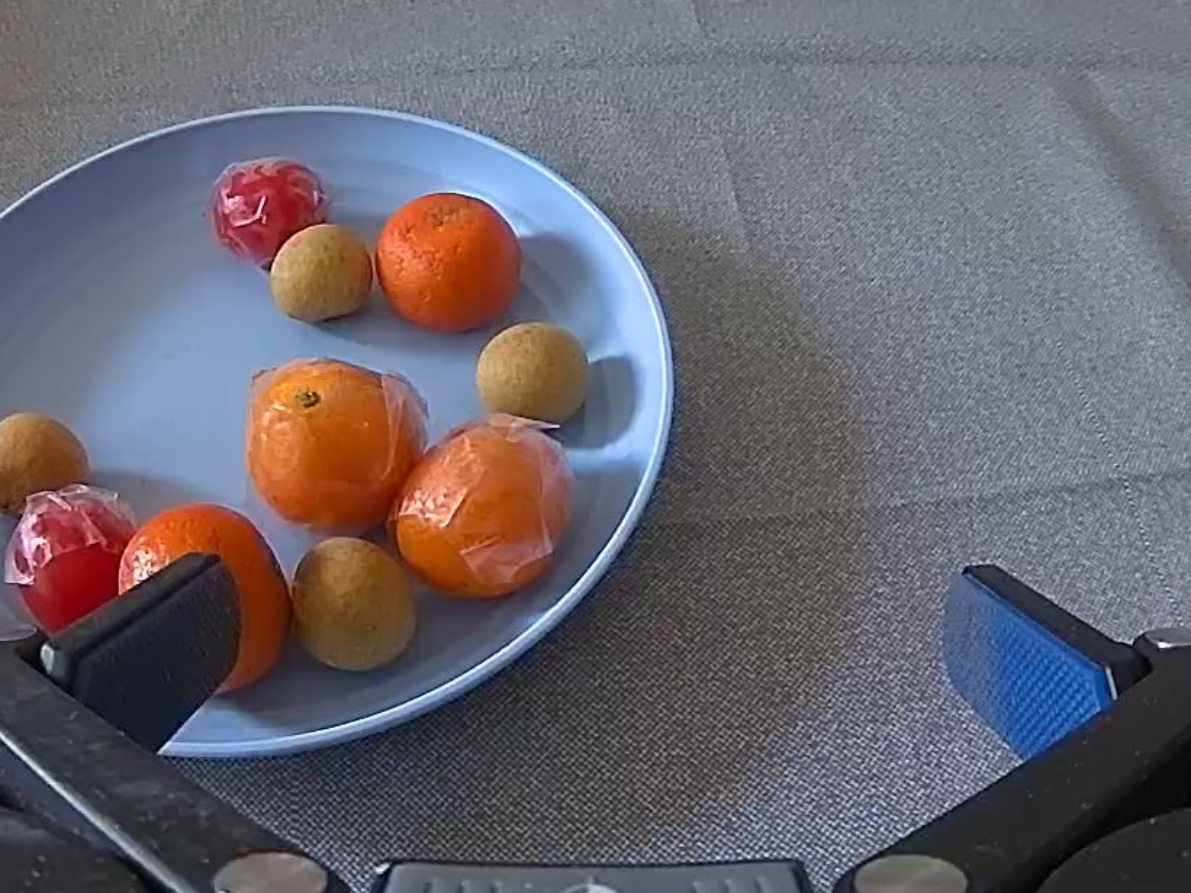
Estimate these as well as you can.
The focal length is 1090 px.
Which thirds line would the red fruit @ <269, 200> have to cross the centre of the frame to reach: right or left?
right

Going by the picture, should the light blue plate @ <99, 305> be shifted right or left to make it more off-centre?
left

